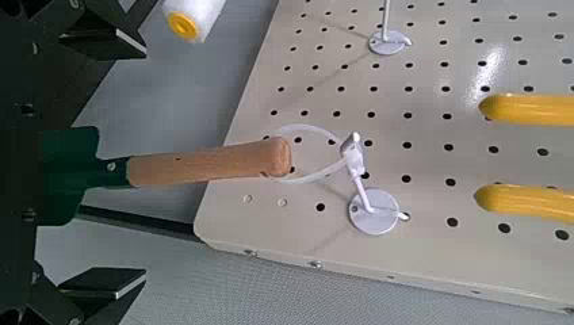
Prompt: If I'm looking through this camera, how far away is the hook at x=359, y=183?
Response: approx. 0.159 m

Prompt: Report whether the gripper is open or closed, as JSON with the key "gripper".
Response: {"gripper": "open"}

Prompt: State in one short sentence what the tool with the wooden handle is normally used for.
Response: It is normally used for digging and moving soil in a garden.

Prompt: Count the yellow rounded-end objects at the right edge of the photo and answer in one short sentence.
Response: There are two yellow rounded-end objects.

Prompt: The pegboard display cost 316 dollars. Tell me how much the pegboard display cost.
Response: 316 dollars

